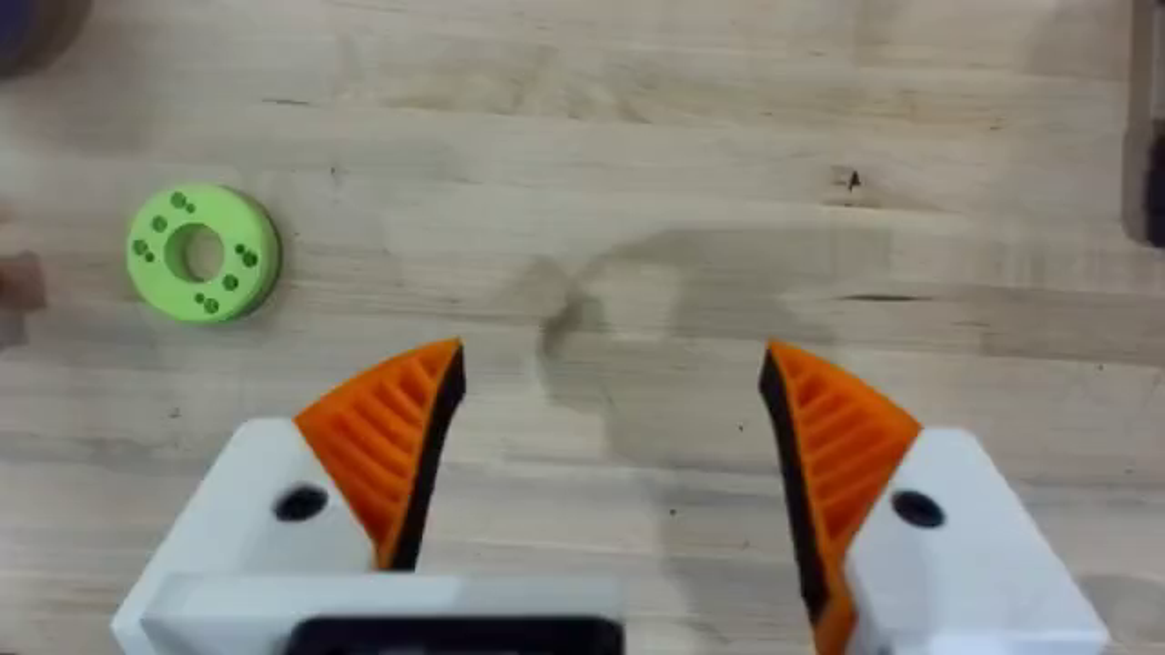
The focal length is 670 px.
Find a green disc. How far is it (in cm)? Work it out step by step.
Position in the image: (195, 208)
Edges: (126, 254), (279, 254)
Size in the image = 279 - 126 = 153 px
Physical size ~ 9.4 cm
Depth = focal length * physical size / size in the image = 670 * 9.4 / 153 = 41.2 cm
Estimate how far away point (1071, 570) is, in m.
0.437
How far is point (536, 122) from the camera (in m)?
0.431
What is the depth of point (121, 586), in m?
0.447
